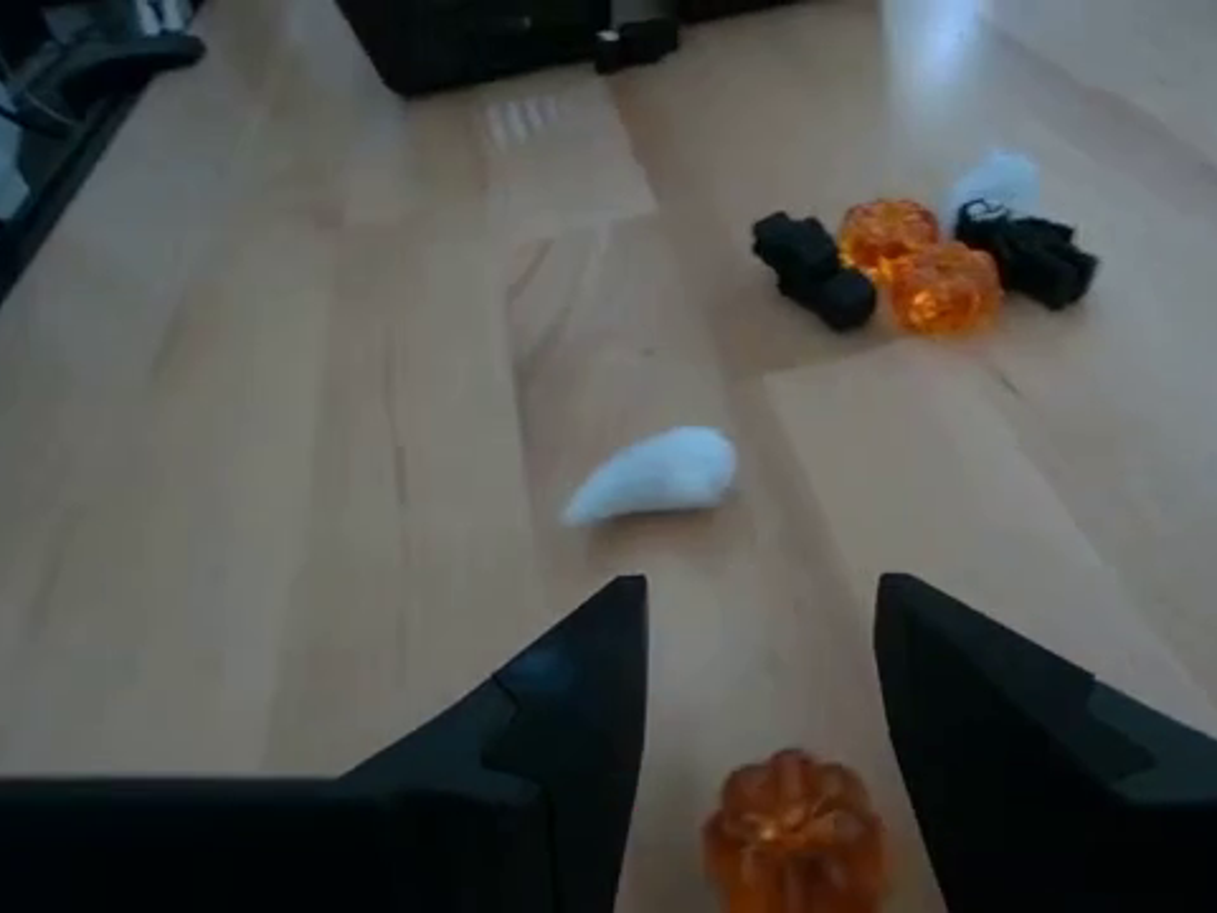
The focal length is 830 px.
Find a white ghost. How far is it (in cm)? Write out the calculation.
Position in the image: (670, 472)
Opposite edges: (584, 482), (737, 461)
Span in pixels = sqrt((737 - 584)**2 + (482 - 461)**2) = 154 px
Actual span ~ 2.8 cm
Distance from the camera = focal length * actual span / span in pixels = 830 * 2.8 / 154 = 15.1 cm
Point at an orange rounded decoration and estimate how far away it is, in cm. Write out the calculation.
Position in the image: (794, 828)
Opposite edges: (703, 831), (881, 831)
Span in pixels = 881 - 703 = 178 px
Actual span ~ 2.2 cm
Distance from the camera = focal length * actual span / span in pixels = 830 * 2.2 / 178 = 10.3 cm
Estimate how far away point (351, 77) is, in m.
0.355
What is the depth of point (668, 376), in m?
0.183
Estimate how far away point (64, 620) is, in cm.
15.7
